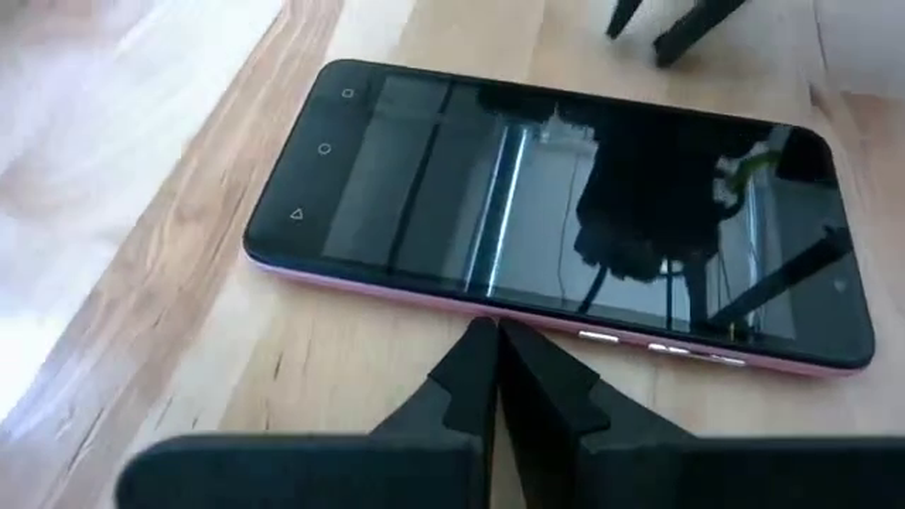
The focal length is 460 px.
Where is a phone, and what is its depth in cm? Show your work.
Location: (617, 221)
Endpoints: (276, 165), (856, 261)
Size in the image = √((856 − 276)² + (261 − 165)²) = 588 px
Actual size ≈ 14.8 cm
Distance from the camera = focal length × actual size ÷ size in the image = 460 × 14.8 ÷ 588 = 11.6 cm
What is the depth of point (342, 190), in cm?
11.6
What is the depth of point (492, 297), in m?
0.104
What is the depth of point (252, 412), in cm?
10.0
